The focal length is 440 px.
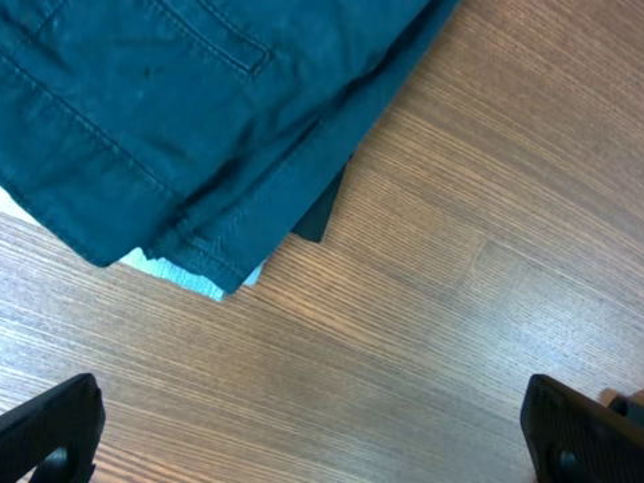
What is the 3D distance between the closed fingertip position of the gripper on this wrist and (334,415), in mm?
205

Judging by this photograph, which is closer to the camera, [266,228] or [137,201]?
[137,201]

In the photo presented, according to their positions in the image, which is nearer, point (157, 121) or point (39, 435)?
point (39, 435)

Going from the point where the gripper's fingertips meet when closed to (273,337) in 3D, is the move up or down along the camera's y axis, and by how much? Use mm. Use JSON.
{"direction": "down", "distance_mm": 25}

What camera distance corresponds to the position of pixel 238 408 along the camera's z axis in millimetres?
271

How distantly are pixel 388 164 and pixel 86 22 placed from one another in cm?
16.5

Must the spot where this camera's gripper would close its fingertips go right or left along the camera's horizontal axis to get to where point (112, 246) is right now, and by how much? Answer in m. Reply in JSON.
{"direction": "left", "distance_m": 0.076}

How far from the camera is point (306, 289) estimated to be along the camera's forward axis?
0.264 meters

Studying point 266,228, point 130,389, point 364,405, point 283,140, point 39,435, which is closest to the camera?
point 39,435

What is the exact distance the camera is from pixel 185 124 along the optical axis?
16.1 centimetres

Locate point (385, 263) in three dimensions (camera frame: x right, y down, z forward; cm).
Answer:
(3.9, 1.4, 27.0)

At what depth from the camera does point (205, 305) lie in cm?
25.5

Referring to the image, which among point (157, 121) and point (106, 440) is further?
point (106, 440)

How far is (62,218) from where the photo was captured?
0.517ft

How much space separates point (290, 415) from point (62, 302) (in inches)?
5.98

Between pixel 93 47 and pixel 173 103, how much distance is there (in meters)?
0.036

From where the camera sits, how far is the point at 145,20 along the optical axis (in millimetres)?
161

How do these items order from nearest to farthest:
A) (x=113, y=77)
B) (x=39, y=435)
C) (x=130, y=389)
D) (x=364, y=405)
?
1. (x=39, y=435)
2. (x=113, y=77)
3. (x=130, y=389)
4. (x=364, y=405)

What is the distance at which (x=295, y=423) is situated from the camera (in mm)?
280

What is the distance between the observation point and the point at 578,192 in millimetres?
285

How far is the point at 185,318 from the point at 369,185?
134 mm

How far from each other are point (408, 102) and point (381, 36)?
0.087 m

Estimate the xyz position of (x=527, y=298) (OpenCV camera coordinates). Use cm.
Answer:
(13.8, 3.8, 29.3)

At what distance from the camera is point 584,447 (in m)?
0.075

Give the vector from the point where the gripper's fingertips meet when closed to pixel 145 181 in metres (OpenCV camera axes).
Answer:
(-0.063, -0.056, 0.065)

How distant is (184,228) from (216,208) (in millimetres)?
16

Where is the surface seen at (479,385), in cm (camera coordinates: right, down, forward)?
(10.8, 9.9, 29.9)
